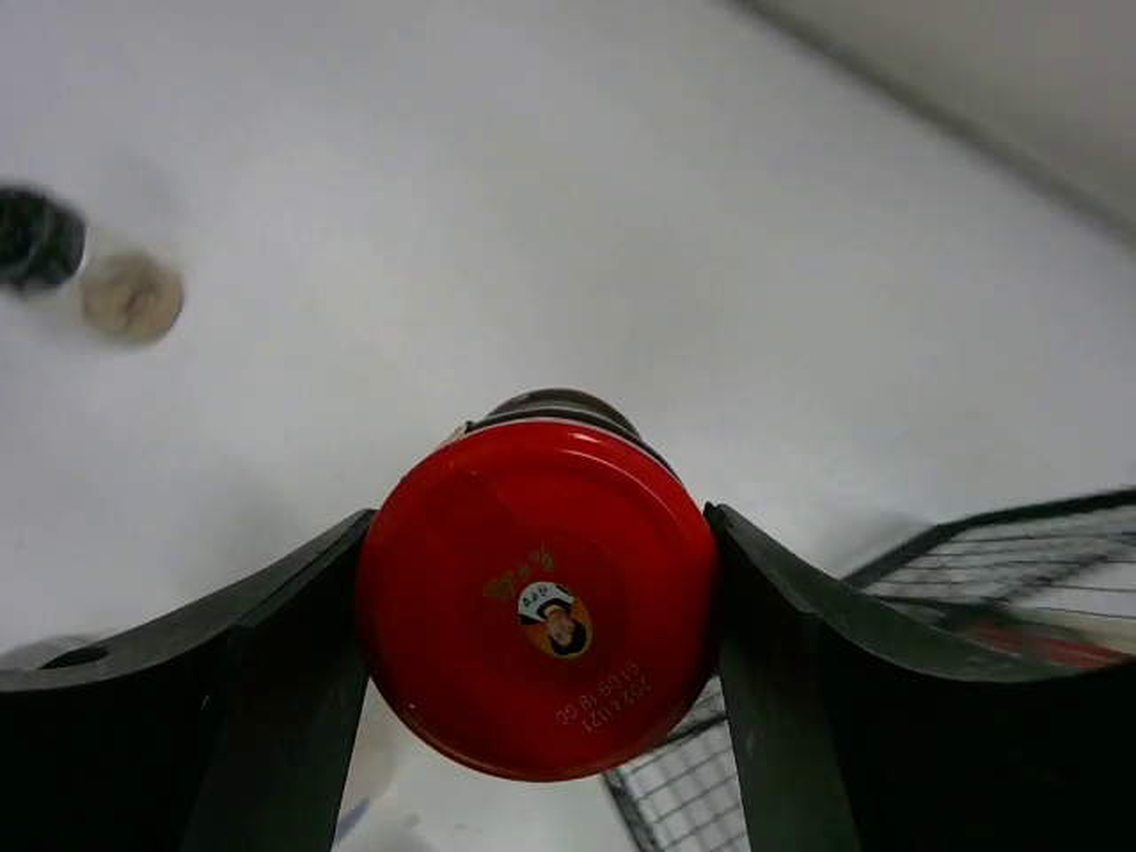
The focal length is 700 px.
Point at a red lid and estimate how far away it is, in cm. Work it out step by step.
Position in the image: (538, 584)
Endpoints: (537, 421), (537, 780)
Apparent size = 780 - 421 = 359 px
True size ≈ 6.2 cm
Depth = focal length * true size / apparent size = 700 * 6.2 / 359 = 12.1 cm
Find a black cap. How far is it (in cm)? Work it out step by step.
Position in the image: (41, 231)
Endpoints: (42, 192), (42, 288)
Apparent size = 288 - 192 = 96 px
True size ≈ 5.0 cm
Depth = focal length * true size / apparent size = 700 * 5.0 / 96 = 36.5 cm
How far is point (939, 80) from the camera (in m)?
0.451
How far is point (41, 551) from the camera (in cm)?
43.5
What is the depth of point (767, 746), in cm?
9.8
